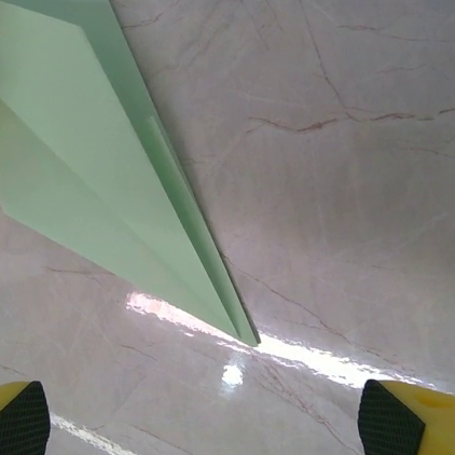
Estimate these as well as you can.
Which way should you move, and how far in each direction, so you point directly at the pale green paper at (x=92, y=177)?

Left by 0.045m, up by 0.019m

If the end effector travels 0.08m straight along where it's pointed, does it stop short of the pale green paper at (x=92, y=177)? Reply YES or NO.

YES

